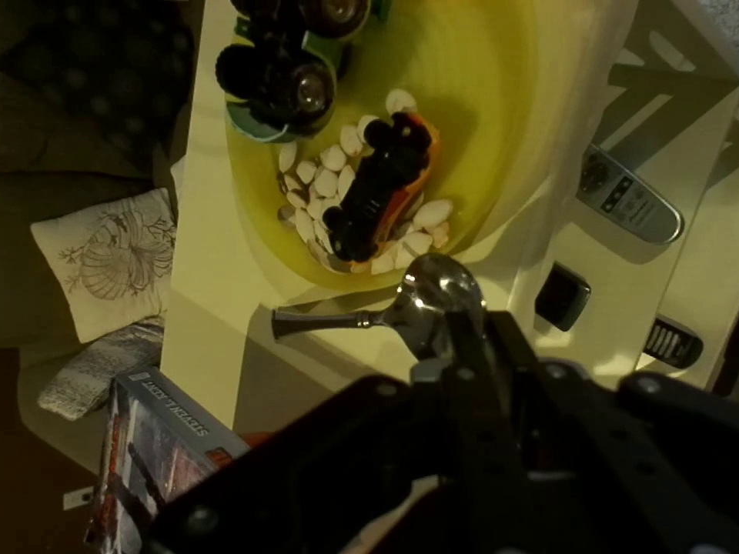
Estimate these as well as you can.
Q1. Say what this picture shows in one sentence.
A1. A dark robotic gripper is next to a metal spoon and a bowl of toy vehicles and pale pebble-like pieces on a light surface.

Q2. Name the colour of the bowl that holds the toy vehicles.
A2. Yellow

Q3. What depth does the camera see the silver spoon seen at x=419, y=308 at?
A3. 0.182 metres

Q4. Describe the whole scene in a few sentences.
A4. A yellow bowl holding toy vehicles and pale pebble-like pieces sits on a light surface, with a shiny metal spoon beside it. Remote controls lie to the right, while a patterned cushion and a book are at the left. Dark gripper parts reach in from the bottom.

